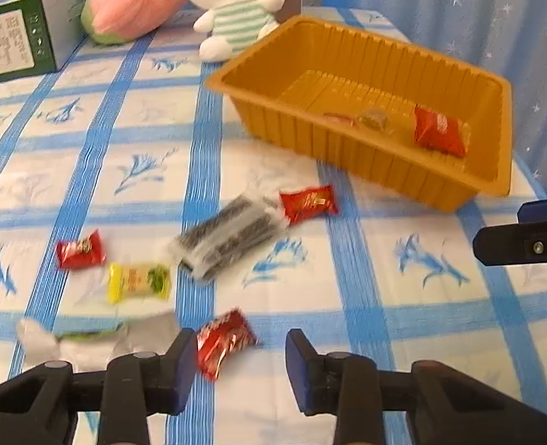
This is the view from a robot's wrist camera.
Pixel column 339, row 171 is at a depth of 37.2 cm.
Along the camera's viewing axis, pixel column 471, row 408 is 7.5 cm out.
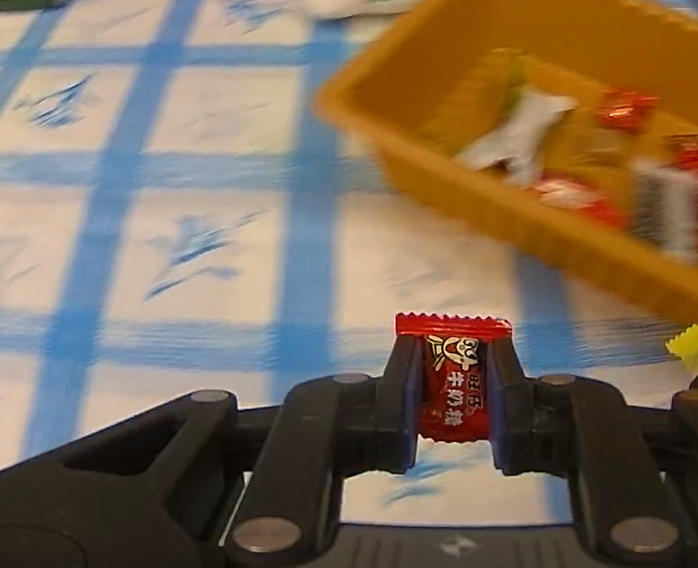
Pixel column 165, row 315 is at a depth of 31.0 cm.
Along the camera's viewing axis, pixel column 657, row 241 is 30.1 cm out.
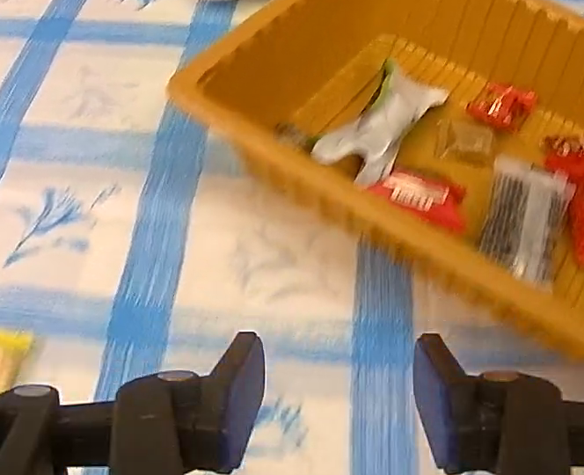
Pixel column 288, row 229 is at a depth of 34.7 cm.
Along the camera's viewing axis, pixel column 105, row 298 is 31.7 cm out.
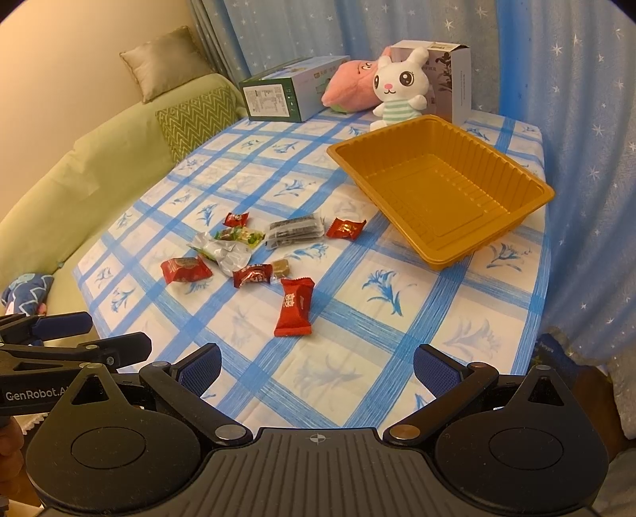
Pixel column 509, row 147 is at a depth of 46.0 cm.
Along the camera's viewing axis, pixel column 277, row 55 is 109.1 cm out.
